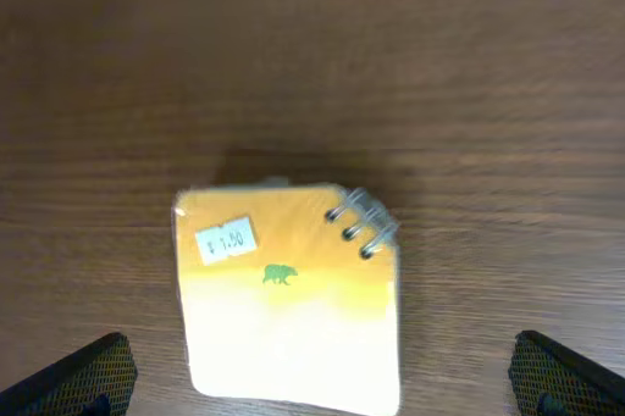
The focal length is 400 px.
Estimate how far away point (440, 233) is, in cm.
14.1
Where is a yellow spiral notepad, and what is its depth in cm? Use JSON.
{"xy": [287, 249], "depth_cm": 13.4}
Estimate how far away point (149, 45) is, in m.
0.17
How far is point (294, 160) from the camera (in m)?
0.15
